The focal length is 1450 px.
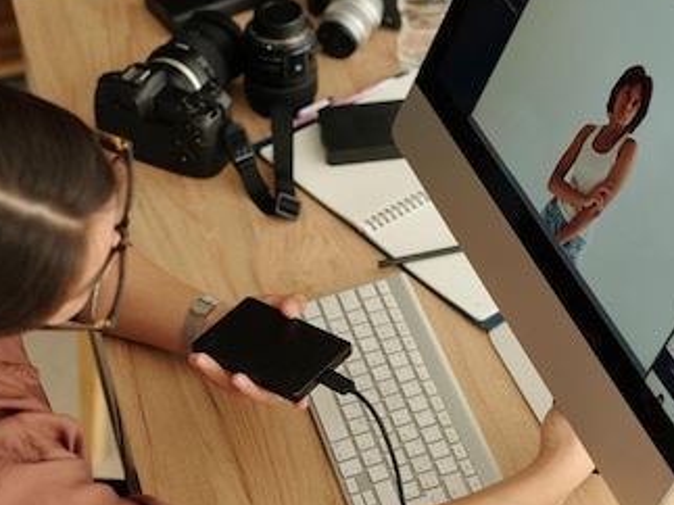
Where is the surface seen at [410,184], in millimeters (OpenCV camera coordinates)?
(77, -71, 1526)

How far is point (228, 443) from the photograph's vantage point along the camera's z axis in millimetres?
1259

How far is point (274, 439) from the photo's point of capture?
126cm

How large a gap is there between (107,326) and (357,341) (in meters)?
0.25

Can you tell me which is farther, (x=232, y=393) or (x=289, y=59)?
(x=289, y=59)

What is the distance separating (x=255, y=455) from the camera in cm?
125

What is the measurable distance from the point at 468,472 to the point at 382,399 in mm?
114

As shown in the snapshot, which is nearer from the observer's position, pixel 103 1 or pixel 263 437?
pixel 263 437

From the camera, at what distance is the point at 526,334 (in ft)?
3.88

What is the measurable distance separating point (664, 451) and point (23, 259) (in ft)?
1.50

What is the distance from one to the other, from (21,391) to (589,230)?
45 centimetres

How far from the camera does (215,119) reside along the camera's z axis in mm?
1519

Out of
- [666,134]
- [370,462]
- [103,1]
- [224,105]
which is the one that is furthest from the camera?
[103,1]

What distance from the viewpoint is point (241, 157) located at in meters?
1.53

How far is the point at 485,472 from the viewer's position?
1215 mm

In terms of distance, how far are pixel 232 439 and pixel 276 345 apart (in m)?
0.09

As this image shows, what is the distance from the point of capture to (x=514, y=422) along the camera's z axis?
127 centimetres

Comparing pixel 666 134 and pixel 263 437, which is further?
pixel 263 437

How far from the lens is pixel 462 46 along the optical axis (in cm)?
130

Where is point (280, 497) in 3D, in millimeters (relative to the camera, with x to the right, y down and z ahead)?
(-47, 206, 1210)

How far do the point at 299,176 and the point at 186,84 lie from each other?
0.51 feet

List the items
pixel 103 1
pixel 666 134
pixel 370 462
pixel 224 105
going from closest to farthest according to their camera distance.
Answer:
pixel 666 134, pixel 370 462, pixel 224 105, pixel 103 1

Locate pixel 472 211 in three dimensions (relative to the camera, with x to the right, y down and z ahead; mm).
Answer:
(119, -36, 1268)
